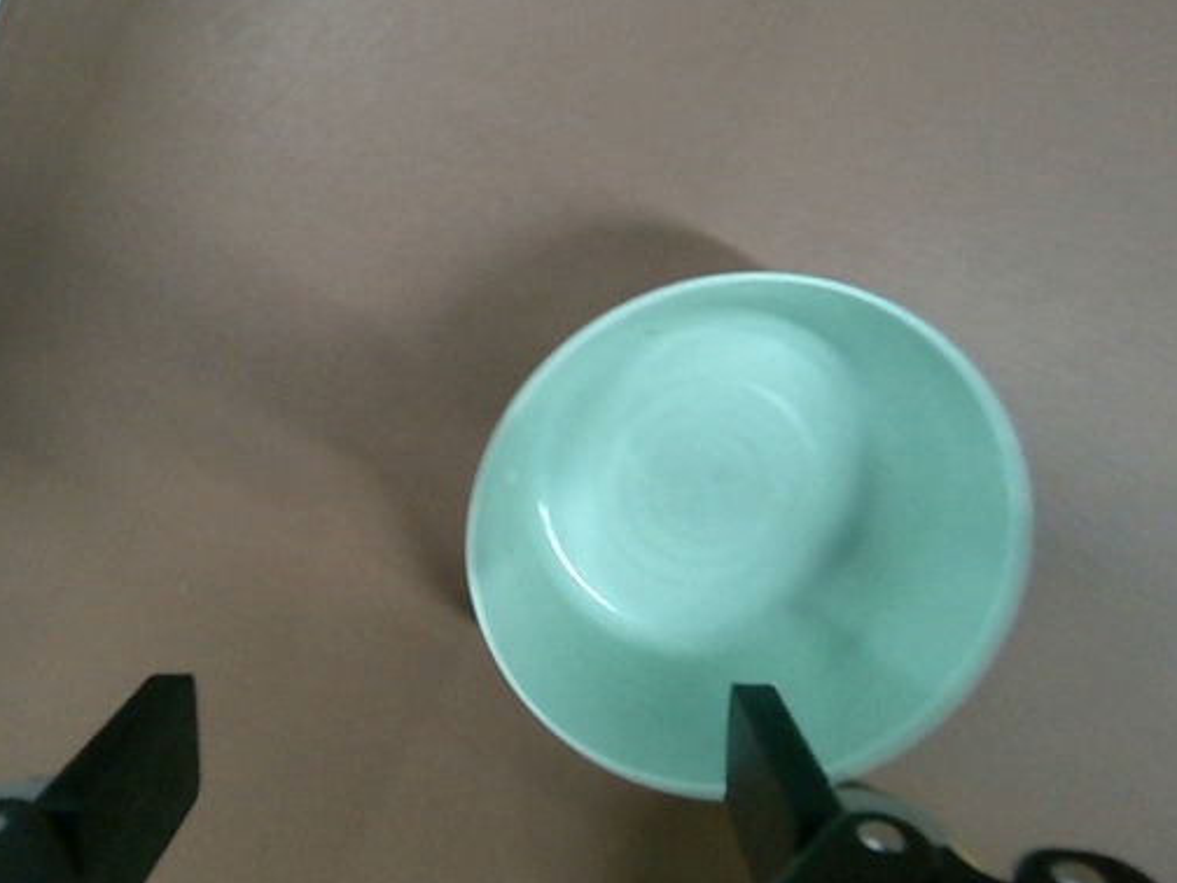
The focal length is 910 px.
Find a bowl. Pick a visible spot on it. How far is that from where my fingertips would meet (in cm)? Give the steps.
Where the fingertips would meet: at (464, 733), depth: about 16.4 cm
Bowl: at (748, 522), depth: about 22.6 cm
Ahead = object depth - fingertip depth = 22.6 - 16.4 = 6.2 cm
Right of the fingertips: about 6.7 cm
Down from the fingertips: about -3.0 cm
Total distance = sqrt(ahead^2 + right^2 + down^2) = sqrt(6.2^2 + 6.7^2 + (-3.0)^2) = 9.6 cm
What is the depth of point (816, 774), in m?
0.119
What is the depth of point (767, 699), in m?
0.141
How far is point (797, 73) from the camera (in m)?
0.207
